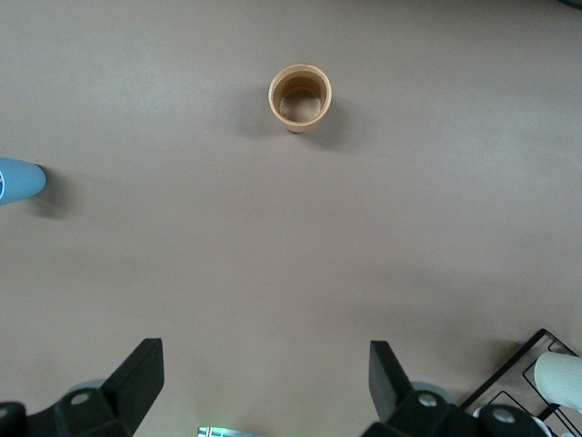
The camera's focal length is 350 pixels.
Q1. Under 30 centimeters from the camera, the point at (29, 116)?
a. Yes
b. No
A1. b

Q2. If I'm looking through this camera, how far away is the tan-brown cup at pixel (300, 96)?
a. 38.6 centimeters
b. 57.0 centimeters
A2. b

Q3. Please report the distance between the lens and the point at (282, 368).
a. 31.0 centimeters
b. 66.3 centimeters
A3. b

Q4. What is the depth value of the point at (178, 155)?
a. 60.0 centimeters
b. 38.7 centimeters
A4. a

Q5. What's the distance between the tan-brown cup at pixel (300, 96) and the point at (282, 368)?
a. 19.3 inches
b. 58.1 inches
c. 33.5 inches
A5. a

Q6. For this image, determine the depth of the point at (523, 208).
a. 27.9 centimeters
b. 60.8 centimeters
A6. b

